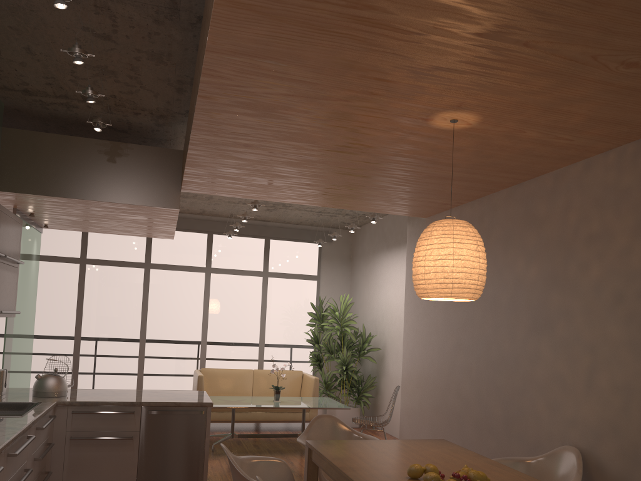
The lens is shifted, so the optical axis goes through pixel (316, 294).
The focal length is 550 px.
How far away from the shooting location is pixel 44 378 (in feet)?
14.6

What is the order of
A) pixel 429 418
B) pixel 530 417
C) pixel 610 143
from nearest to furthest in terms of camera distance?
pixel 610 143
pixel 530 417
pixel 429 418

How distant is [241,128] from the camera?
137 inches

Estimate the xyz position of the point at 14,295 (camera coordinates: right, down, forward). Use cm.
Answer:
(-227, 1, 415)

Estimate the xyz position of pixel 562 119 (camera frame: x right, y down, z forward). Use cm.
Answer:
(137, -97, 308)

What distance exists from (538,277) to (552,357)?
2.01 feet

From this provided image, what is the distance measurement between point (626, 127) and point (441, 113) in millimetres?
1078

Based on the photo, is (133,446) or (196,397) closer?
(133,446)

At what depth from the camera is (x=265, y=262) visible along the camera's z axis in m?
9.96

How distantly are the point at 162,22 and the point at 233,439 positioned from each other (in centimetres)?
539

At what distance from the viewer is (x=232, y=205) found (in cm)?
870

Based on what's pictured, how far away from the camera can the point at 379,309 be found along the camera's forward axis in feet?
29.4

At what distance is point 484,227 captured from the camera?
4.89 m

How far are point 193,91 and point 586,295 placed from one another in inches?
114

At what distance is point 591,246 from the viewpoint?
12.0 feet

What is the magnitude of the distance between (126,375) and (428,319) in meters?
5.67

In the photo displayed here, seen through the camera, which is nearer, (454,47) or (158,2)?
(454,47)

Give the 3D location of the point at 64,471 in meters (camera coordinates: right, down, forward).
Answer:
(-1.94, 1.37, 4.26)

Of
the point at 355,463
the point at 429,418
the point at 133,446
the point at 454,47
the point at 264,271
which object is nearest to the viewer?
the point at 454,47

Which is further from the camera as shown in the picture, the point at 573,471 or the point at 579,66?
the point at 573,471

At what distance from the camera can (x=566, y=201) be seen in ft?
12.8

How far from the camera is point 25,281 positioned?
625 cm

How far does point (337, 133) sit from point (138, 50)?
5.02 ft
